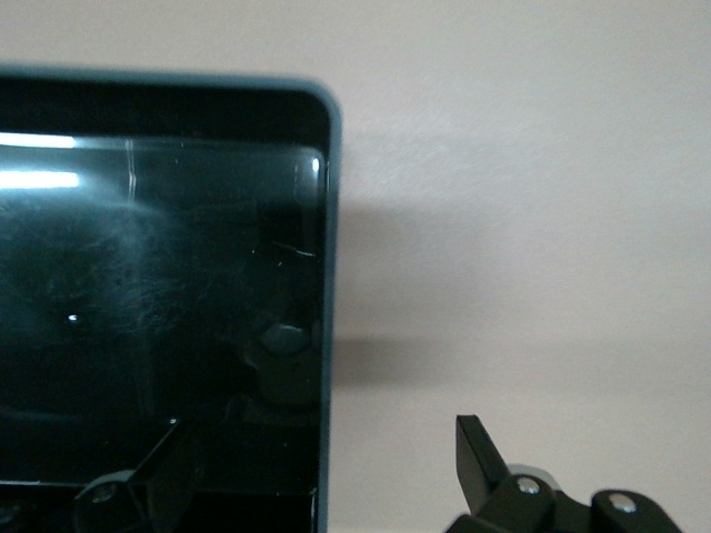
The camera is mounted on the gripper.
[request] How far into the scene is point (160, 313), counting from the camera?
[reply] 25.7 cm
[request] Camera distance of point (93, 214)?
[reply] 24.7 cm
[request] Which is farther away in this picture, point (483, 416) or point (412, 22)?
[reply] Point (483, 416)
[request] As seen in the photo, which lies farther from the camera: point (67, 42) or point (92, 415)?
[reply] Point (92, 415)
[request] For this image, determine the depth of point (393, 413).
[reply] 26.8 cm
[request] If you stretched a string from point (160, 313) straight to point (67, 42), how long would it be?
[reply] 15.7 cm
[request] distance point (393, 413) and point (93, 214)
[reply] 21.4 cm
